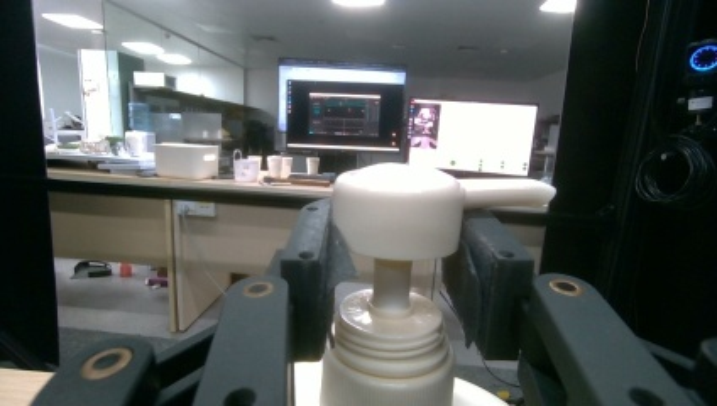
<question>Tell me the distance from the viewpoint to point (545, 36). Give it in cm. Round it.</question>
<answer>About 384 centimeters from the camera.</answer>
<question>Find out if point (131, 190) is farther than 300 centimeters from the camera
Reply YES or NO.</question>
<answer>NO</answer>
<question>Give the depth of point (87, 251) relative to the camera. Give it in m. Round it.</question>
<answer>Around 1.68 meters.</answer>
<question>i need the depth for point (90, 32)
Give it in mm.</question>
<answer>It's about 4225 millimeters away.</answer>
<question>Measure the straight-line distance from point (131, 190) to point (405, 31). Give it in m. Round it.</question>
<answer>Somewhere around 3.61 meters.</answer>
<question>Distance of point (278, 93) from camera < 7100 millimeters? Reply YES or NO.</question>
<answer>YES</answer>
